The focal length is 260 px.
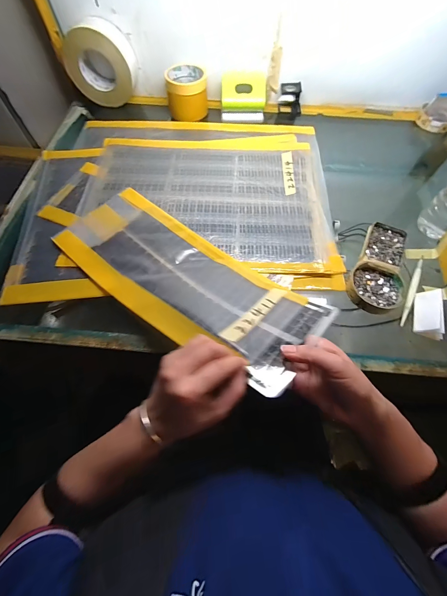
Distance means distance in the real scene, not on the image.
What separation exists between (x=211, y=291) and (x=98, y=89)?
0.599 m

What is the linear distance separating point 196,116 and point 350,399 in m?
0.676

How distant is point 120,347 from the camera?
1.258 feet

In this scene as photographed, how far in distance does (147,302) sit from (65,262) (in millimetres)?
178

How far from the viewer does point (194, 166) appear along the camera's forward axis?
0.546m

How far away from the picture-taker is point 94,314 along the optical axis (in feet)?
2.049

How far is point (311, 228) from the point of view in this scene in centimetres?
46.8

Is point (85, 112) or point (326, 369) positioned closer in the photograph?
point (326, 369)

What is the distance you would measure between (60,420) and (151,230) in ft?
1.547

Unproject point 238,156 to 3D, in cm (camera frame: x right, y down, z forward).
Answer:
(3.1, -30.2, 56.2)

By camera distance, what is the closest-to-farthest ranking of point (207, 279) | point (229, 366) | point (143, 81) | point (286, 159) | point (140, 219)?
1. point (229, 366)
2. point (207, 279)
3. point (140, 219)
4. point (286, 159)
5. point (143, 81)

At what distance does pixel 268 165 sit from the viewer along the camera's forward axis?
55.2cm

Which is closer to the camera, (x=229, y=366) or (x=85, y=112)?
(x=229, y=366)

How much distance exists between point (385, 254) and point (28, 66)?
3.222ft

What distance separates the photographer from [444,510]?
279 millimetres

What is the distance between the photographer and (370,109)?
0.651 m

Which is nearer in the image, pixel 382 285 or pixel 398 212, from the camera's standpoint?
pixel 382 285

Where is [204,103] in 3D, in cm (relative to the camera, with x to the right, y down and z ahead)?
(-4.5, -45.9, 62.1)

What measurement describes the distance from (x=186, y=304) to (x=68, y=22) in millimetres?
688

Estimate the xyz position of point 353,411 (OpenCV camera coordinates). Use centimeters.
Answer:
(13.6, 11.8, 27.5)

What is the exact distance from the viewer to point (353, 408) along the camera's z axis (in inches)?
10.78

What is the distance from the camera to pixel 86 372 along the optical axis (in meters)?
0.640

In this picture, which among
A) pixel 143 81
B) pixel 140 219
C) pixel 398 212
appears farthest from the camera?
pixel 398 212
